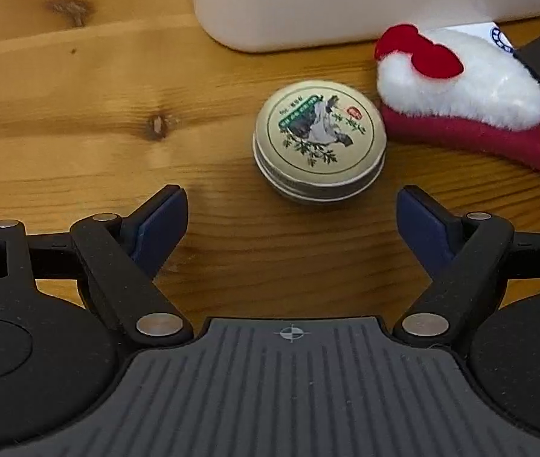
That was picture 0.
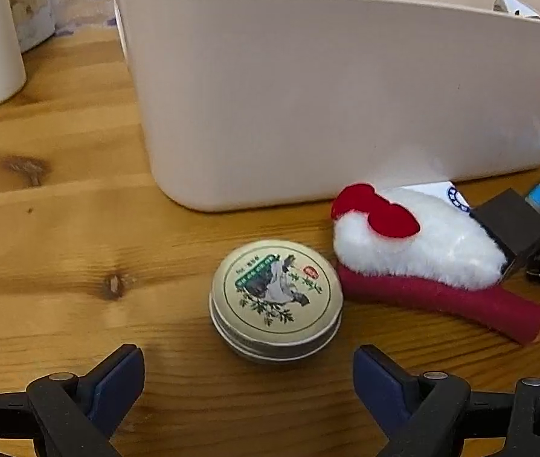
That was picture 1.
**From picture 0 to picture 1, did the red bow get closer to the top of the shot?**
No

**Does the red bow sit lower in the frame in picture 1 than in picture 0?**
Yes

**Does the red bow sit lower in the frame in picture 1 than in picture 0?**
Yes

